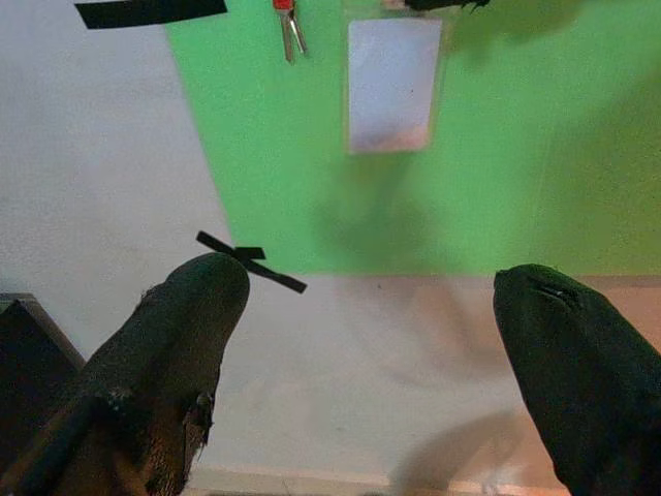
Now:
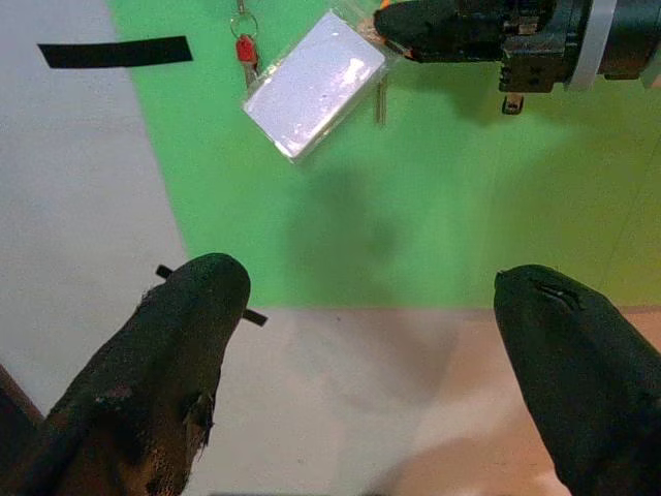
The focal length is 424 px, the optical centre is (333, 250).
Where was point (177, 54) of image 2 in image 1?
[211, 6]
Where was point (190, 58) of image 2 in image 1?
[224, 9]
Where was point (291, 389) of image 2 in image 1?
[329, 356]
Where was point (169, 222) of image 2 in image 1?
[208, 186]
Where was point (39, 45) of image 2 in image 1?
[76, 5]
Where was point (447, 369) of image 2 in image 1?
[491, 342]
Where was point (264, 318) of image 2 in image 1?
[304, 285]
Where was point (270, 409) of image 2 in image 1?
[307, 376]
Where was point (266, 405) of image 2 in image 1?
[304, 372]
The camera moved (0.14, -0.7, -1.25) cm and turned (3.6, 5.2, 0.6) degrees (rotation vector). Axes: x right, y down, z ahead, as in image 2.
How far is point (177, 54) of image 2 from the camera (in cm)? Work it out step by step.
In image 1: (211, 6)
Lens distortion: small
Without the rotation = (211, 6) rotated by (-3.6, -5.2, -0.6) degrees = (171, 35)
Shift in y = 35 - 54 = -19 px
Pixels from centre = 35 - 250 = -215 px
Depth = (focal length * move down - pixels from centre * move ahead) / shift = (424 * (-0.7) - (-215) * (-1.25)) / (-19) = (-296.8 - 268.75) / (-19) = -565.55 / (-19) = 29.8 cm
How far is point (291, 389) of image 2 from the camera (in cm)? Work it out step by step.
In image 1: (329, 356)
Lens distortion: small
Without the rotation = (329, 356) rotated by (-3.6, -5.2, -0.6) degrees = (291, 386)
Shift in y = 386 - 389 = -3 px, too small to triangulate
Depth by eye ≈ 52.1 cm
